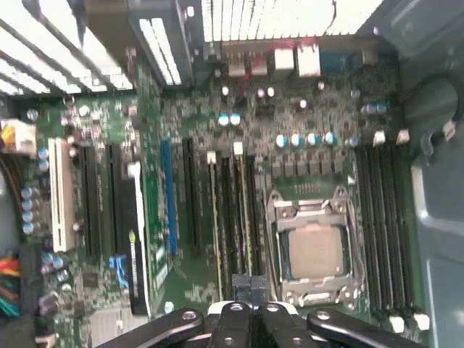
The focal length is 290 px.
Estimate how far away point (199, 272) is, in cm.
23.4
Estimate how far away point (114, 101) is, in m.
0.239
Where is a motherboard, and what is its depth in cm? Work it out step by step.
Pixel: (271, 180)
Edge pixels: (23, 218), (410, 193)
Span in the image = √((410 - 23)² + (218 - 193)²) = 388 px
Real span ≈ 31.7 cm
Depth = focal length × real span / span in the image = 290 × 31.7 / 388 = 23.7 cm
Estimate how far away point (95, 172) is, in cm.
23.4
